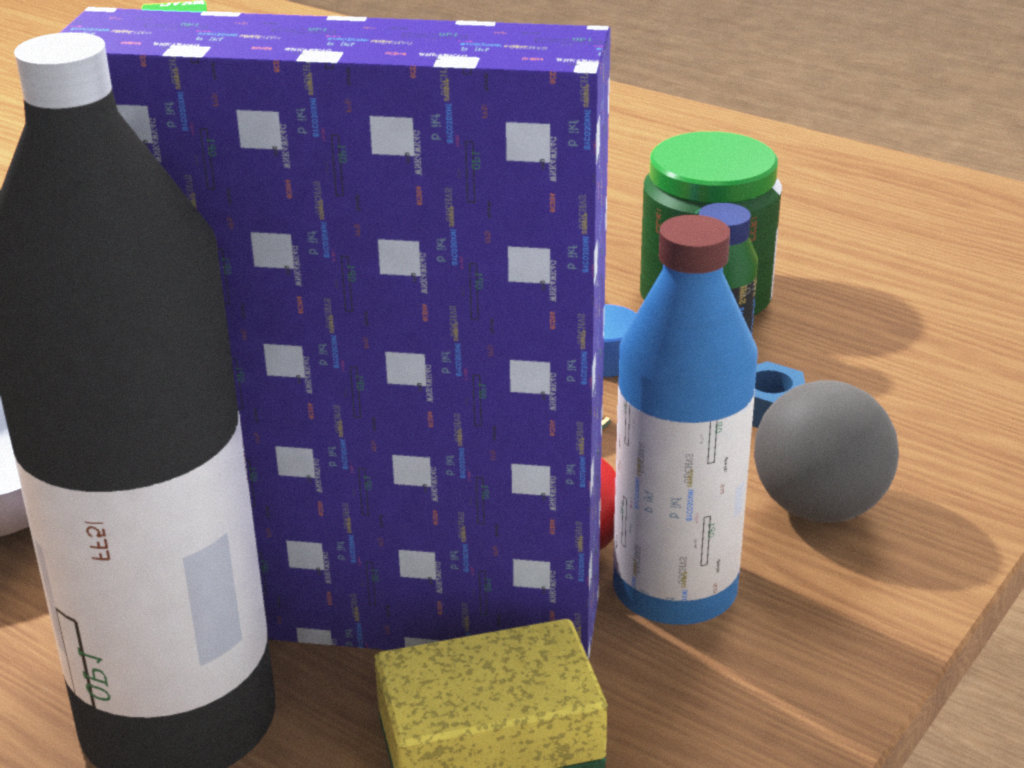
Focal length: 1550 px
Report the depth value at the sponge seen at 493,701. I need it in m.
Depth: 0.644 meters.
Can you see whether the spot at 386,706 or the spot at 994,246 is farther from the camera?
The spot at 994,246 is deeper.
Depth reading at the bottle seen at 683,433? I need it in m.
Close to 0.682 meters.
Judging from the image, how far is the spot at 856,594 from the bottle seen at 683,433? I need it in m.
About 0.145 meters.
Along the camera's depth axis, how much farther is the spot at 908,46 than the spot at 907,276? I need it in m.
2.827 meters.
What depth does the camera see the box seen at 398,302 at? I need it in m.
0.624 meters from the camera.
